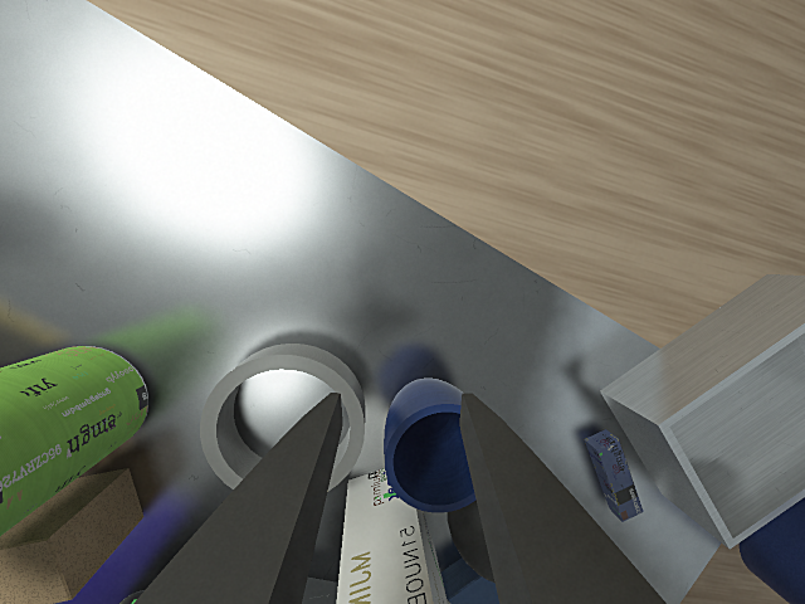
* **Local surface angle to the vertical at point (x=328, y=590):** 0°
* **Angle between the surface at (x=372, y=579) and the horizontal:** 90°
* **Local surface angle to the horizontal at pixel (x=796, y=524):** 90°
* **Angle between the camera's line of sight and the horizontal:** 80°
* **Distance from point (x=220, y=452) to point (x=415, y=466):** 11.4 cm
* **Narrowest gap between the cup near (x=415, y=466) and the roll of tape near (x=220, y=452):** 1.2 cm
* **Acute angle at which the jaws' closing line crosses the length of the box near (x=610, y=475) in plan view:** 66°
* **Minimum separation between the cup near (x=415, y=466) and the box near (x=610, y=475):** 9.4 cm
